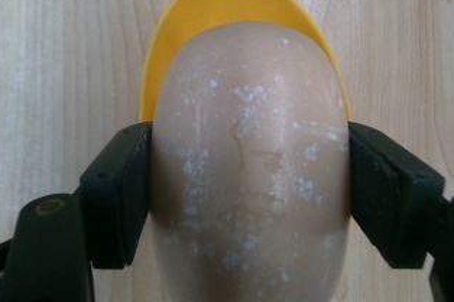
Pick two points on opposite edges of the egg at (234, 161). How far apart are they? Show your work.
Real span ≈ 5.0 cm
Endpoints: (152, 161), (347, 161)
Apparent span = 347 - 152 = 195 px
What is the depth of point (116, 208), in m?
0.067
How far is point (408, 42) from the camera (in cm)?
17.4
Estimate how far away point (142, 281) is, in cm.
16.4
